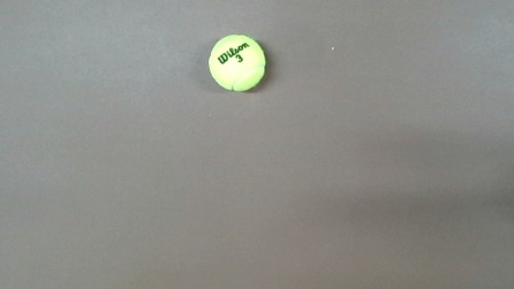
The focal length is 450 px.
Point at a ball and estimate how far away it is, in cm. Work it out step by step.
Location: (237, 61)
Edge pixels: (209, 62), (265, 62)
Apparent size = 265 - 209 = 56 px
Physical size ≈ 6.8 cm
Depth = focal length × physical size / apparent size = 450 × 6.8 / 56 = 54.6 cm
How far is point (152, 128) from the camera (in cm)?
60.1
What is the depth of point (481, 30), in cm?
57.4
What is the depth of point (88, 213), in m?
0.62
